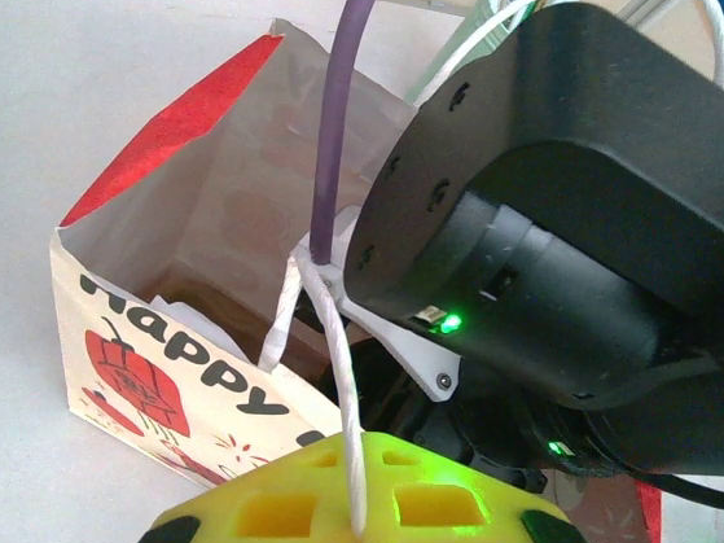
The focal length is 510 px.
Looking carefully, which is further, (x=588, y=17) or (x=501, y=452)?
(x=501, y=452)

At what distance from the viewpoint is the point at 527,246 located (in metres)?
0.085

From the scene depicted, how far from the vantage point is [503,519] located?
63mm

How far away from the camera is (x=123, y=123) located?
1.392 ft

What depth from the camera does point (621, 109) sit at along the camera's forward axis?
2.92 inches

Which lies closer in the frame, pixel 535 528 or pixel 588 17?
pixel 535 528

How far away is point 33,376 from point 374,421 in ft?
0.841

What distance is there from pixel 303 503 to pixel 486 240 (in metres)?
0.049

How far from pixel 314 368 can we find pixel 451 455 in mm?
199

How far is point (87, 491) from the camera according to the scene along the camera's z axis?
0.316m

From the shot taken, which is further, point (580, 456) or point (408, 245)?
point (580, 456)

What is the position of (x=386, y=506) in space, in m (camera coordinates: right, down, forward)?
(0.003, 0.031, 0.067)

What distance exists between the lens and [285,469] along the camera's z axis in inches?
3.02

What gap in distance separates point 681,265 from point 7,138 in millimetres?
449

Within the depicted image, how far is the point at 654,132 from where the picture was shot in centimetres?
7.5

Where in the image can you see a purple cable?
[334,114]

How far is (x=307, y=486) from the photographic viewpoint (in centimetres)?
7.2

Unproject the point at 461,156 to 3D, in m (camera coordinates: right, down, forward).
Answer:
(0.018, -0.020, 0.091)
